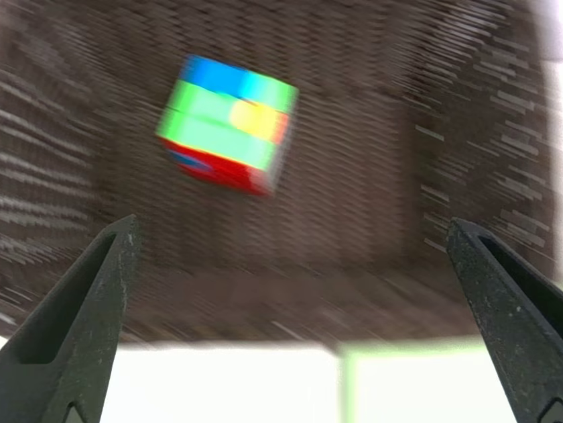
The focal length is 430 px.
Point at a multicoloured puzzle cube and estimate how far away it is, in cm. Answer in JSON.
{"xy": [224, 129], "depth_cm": 25.1}
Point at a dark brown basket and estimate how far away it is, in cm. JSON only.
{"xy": [314, 264], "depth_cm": 29.8}
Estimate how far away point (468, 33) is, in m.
0.25
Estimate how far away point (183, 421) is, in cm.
29.3
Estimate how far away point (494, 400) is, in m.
0.28
